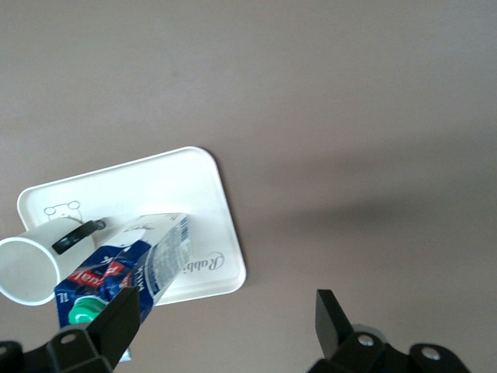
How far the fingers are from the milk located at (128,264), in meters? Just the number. 0.163
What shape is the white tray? The tray is a rectangle with rounded corners.
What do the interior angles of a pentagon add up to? The interior angles of a pentagon add up to 540 degrees.
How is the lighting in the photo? Dim and soft, with faint shadows.
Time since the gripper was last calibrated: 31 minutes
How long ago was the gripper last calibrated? The gripper was last calibrated 31 minutes ago.
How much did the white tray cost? Can't tell from the photo.
